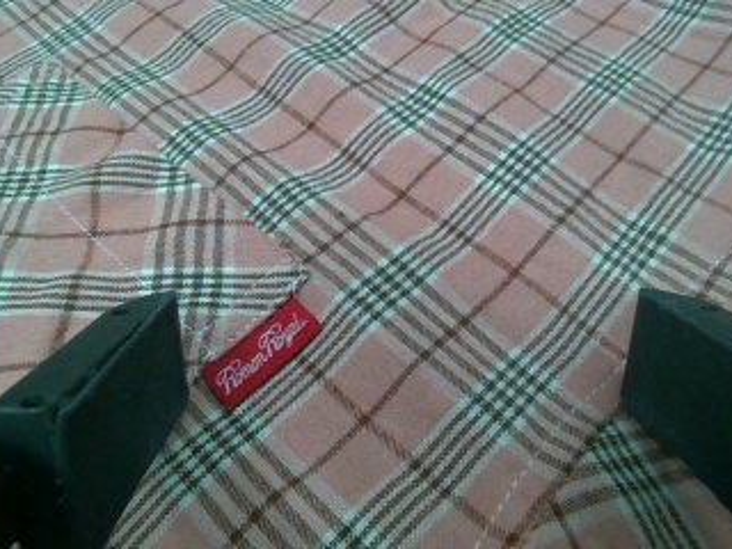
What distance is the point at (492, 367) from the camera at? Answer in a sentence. That's 9.7 cm.
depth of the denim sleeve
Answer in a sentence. The camera can't see the denim sleeve from here.
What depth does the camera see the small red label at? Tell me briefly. 9.8 cm or so.
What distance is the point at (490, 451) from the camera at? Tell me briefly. About 8.9 cm from the camera.
